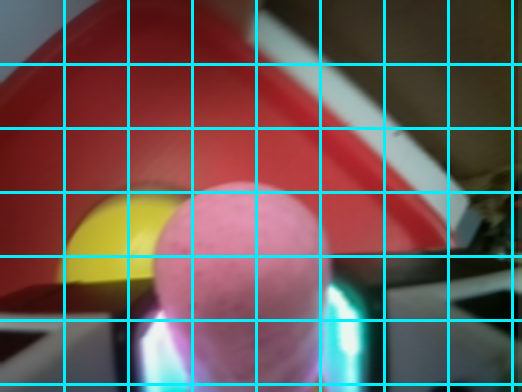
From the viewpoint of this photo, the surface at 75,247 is 11.5 cm away.
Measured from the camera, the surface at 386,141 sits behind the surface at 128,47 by 3.2 cm.
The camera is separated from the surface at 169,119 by 15.9 cm.
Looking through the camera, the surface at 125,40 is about 15.7 cm away.
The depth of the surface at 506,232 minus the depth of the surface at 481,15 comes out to 6.0 cm.
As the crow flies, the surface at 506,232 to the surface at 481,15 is 14.5 cm.
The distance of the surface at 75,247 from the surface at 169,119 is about 8.6 cm.
